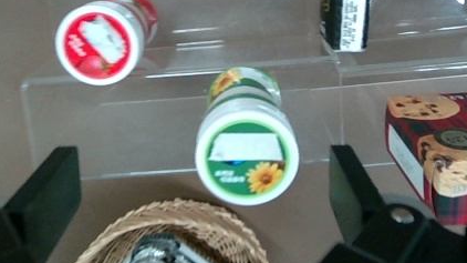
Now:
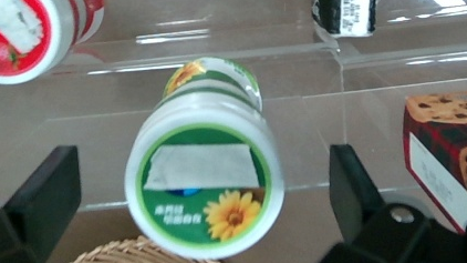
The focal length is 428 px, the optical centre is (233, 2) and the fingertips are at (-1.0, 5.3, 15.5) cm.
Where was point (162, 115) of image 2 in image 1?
[219, 114]
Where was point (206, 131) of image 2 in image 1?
[249, 125]
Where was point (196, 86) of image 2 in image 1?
[238, 92]
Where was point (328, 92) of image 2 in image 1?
[329, 86]
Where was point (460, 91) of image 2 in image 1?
[429, 94]
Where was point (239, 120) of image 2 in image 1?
[269, 117]
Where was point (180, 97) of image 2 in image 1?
[229, 100]
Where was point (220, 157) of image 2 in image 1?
[258, 141]
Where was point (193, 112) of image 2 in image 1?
[239, 112]
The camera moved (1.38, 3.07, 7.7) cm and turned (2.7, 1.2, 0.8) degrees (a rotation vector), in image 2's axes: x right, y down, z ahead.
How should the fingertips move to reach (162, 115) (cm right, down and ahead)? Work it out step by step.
In image 1: (219, 114)
Lens distortion: small
Without the rotation = (219, 114) rotated by (-2.7, -1.2, -0.8) degrees = (211, 136)
Shift in x = 211 - 162 = 49 px
Pixels from centre = 211 - 233 = -22 px
Depth = (focal length * move right - pixels from centre * move ahead) / shift = (428 * 1.38 - (-22) * 7.7) / 49 = (590.64 - (-169.4)) / 49 = 760.04 / 49 = 15.5 cm
Right of the camera = (x - centre x) * depth / focal length = (162 - 233) * 15.5 / 428 = -2.6 cm
Down from the camera = (y - centre y) * depth / focal length = (115 - 2) * 15.5 / 428 = 4.1 cm
From the fingertips = (right, down, depth) - fingertips = (-2.6, 4.1, 15.5) - (-1.0, 5.3, 15.5) = (-1.6, -1.2, 0.0) cm
Is that point where the fingertips would close? maybe
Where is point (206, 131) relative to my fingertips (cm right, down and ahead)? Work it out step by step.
In image 1: (249, 125)
Lens distortion: small
Without the rotation = (249, 125) rotated by (-2.7, -1.2, -0.8) degrees = (242, 147)
Shift in x = 242 - 206 = 36 px
Pixels from centre = 242 - 233 = 9 px
Depth = (focal length * move right - pixels from centre * move ahead) / shift = (428 * 1.38 - 9 * 7.7) / 36 = (590.64 - 69.3) / 36 = 521.34 / 36 = 14.5 cm
Right of the camera = (x - centre x) * depth / focal length = (206 - 233) * 14.5 / 428 = -0.9 cm
Down from the camera = (y - centre y) * depth / focal length = (131 - 2) * 14.5 / 428 = 4.4 cm
From the fingertips = (right, down, depth) - fingertips = (-0.9, 4.4, 14.5) - (-1.0, 5.3, 15.5) = (0.1, -0.9, -1.0) cm
Is that point where the fingertips would close? maybe
